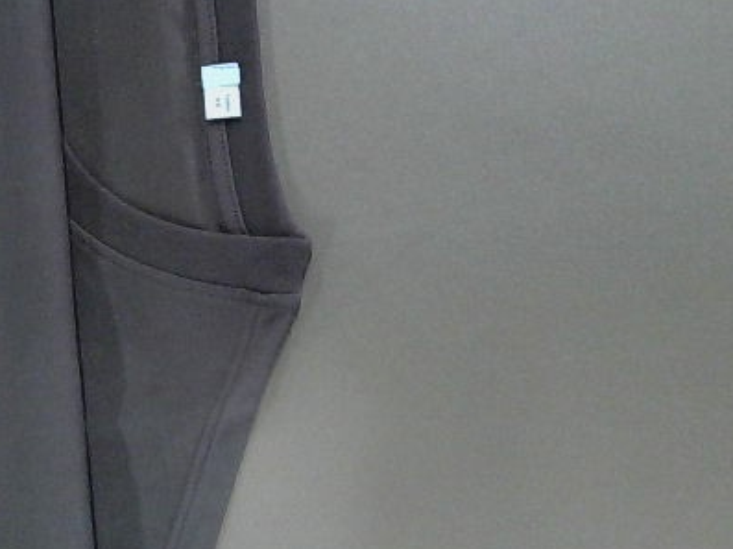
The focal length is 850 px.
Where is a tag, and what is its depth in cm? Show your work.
Pixel: (220, 78)
Edge pixels: (220, 63), (222, 119)
Apparent size = sqrt((222 - 220)^2 + (119 - 63)^2) = 56 px
True size ≈ 1.9 cm
Depth = focal length * true size / apparent size = 850 * 1.9 / 56 = 28.8 cm
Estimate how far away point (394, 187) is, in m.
0.278
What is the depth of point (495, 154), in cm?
27.2
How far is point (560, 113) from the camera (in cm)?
26.8
